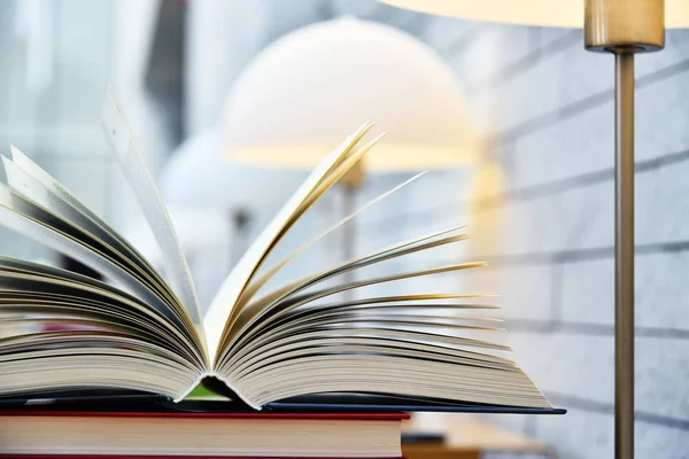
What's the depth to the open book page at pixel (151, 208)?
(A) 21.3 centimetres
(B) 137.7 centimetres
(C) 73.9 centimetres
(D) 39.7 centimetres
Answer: (C)
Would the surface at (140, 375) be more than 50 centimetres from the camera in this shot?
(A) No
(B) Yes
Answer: (B)
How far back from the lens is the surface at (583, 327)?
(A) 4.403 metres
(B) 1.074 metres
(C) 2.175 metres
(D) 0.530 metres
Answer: (B)
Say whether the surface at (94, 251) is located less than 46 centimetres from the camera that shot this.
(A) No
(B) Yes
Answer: (A)
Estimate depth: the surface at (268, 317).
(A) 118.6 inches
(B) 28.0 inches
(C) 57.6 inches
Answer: (B)
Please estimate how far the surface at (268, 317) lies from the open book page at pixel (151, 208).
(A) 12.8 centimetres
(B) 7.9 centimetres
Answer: (B)
